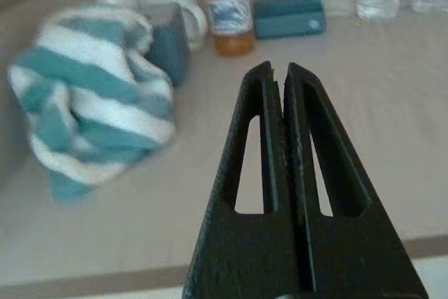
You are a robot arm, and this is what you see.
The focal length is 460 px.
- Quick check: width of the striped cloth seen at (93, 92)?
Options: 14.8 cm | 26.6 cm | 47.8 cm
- 14.8 cm
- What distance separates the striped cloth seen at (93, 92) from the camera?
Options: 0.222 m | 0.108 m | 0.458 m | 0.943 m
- 0.458 m
